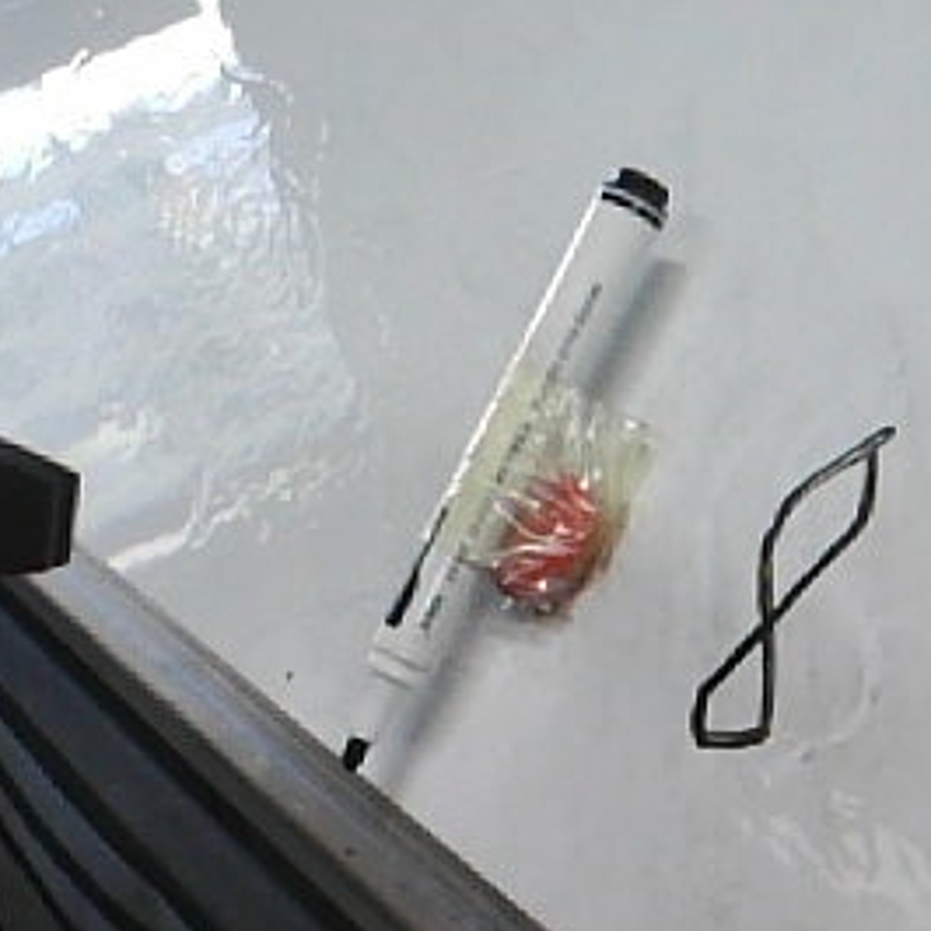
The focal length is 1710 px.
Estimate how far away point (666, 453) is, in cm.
36.1
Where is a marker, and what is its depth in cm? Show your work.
Location: (600, 274)
Endpoints: (347, 767), (650, 175)
Span in pixels = √((650 − 347)² + (767 − 175)²) = 665 px
True span ≈ 14.6 cm
Depth = focal length × true span / span in pixels = 1710 × 14.6 / 665 = 37.5 cm
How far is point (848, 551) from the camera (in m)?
0.32
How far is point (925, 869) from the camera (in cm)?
29.3
